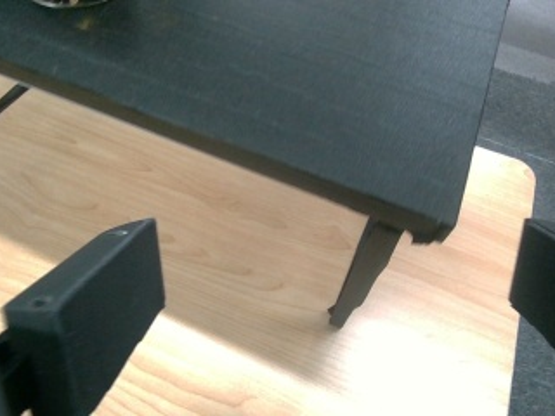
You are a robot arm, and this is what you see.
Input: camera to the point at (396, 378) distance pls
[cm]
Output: 29.6 cm.
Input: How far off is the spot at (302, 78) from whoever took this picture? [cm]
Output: 17.4 cm.
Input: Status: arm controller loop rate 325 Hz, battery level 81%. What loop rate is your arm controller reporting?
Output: My arm controller is reporting a loop rate of 325 Hz.
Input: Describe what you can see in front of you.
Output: A small dark table-like piece with a tapered leg stands on a light wood-grain surface with a rounded corner. Part of an object is just visible on the dark top at the upper edge of the view, and grey flooring shows at the right. My two black gripper fingers are at the left and right edges.
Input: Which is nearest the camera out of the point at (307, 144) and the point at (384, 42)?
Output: The point at (307, 144).
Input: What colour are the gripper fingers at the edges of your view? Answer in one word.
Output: Black
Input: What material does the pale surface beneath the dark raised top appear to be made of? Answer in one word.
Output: Wood
